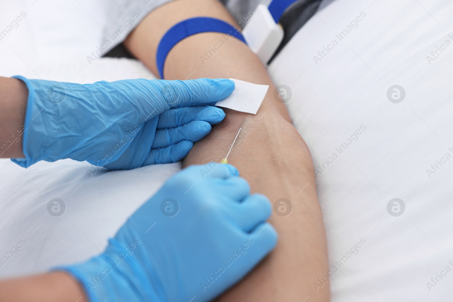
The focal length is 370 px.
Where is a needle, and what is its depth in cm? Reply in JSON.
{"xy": [230, 148], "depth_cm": 35.4}
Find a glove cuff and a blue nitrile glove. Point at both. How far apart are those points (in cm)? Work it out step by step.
Glove cuff: pixel (26, 124), depth ≈ 31.0 cm
Blue nitrile glove: pixel (119, 119), depth ≈ 35.0 cm
Difference in the image plane ≈ 6.6 cm
Depth difference = 35.0 - 31.0 = 4.0 cm
Straight-line distance = sqrt(difference in the image plane^2 + depth difference^2) = sqrt(6.6^2 + 4.0^2) = 7.7 cm
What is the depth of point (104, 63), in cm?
50.1
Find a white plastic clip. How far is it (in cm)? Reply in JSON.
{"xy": [263, 34], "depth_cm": 46.3}
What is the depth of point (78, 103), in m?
0.332
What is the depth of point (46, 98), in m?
0.320
